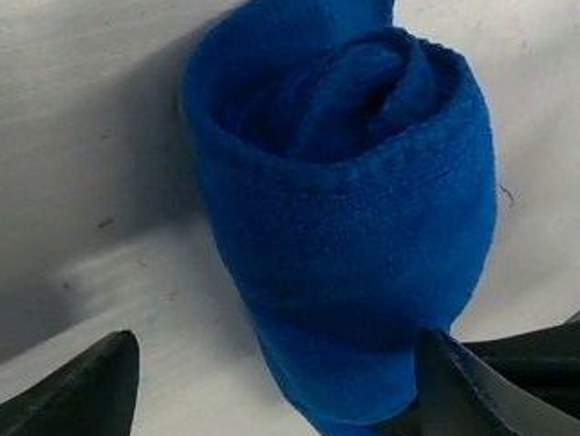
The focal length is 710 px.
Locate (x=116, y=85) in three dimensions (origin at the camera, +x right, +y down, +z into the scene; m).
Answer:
(-0.033, -0.025, 0.135)

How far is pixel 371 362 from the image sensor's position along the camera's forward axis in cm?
15.9

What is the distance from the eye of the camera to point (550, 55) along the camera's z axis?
0.248 m

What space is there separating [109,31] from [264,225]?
0.148 feet

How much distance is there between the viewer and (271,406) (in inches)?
9.07

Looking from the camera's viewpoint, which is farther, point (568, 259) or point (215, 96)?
point (568, 259)

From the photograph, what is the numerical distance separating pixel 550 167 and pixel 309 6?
7.10 inches

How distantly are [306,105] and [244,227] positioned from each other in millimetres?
27

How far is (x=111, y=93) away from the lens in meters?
0.135

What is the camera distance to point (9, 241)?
13.6 centimetres

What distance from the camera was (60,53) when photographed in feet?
0.408

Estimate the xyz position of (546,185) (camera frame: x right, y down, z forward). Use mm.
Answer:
(112, -14, 302)

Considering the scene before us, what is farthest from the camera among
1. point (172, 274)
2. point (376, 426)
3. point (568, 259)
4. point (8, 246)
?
point (568, 259)

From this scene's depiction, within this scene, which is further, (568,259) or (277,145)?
(568,259)

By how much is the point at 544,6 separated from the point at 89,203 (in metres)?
0.166

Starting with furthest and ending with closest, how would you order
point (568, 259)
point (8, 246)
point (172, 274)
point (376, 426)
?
point (568, 259), point (376, 426), point (172, 274), point (8, 246)

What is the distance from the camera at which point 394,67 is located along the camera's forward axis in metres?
0.139

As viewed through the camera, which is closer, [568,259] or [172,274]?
[172,274]

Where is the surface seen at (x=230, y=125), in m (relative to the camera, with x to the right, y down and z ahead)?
(-0.012, -0.019, 0.143)

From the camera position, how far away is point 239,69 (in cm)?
14.5

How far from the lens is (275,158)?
0.127 meters

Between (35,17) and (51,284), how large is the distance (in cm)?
5.5

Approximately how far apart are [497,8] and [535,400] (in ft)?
0.475
